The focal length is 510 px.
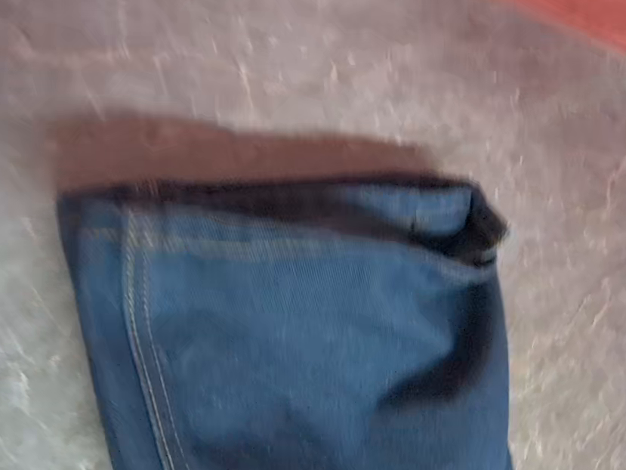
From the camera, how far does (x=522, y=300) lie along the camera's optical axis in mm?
414

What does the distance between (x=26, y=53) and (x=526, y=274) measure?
1.237ft

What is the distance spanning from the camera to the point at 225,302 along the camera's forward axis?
23.1cm

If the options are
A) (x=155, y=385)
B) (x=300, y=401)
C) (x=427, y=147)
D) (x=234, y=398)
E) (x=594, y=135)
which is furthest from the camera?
(x=594, y=135)

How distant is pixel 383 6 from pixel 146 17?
0.600 ft

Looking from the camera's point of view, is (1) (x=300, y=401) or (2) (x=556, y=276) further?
(2) (x=556, y=276)

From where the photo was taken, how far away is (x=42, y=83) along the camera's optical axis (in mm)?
246

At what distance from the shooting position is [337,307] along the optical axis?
26.1cm

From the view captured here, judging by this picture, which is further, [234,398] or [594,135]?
[594,135]

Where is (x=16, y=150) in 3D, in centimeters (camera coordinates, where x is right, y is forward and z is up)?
(-12.9, 23.4, 3.4)

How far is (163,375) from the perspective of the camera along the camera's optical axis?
0.214 meters

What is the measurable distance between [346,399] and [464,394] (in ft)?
0.231

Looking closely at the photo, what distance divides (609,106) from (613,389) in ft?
0.962

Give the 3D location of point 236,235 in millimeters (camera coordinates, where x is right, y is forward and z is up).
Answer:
(-32, 226, -1)

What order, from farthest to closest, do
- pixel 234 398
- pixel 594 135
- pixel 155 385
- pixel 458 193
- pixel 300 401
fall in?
pixel 594 135 → pixel 458 193 → pixel 300 401 → pixel 234 398 → pixel 155 385

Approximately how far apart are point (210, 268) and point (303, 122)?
0.134 m

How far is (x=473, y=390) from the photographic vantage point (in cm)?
28.7

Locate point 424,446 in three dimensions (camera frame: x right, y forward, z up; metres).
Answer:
(0.062, 0.275, -0.110)

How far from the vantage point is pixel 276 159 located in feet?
1.011

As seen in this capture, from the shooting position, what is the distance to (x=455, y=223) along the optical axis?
0.314 meters

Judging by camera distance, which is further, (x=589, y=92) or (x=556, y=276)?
(x=589, y=92)

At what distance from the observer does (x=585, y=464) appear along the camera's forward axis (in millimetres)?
422

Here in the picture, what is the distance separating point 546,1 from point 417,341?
40.7 centimetres
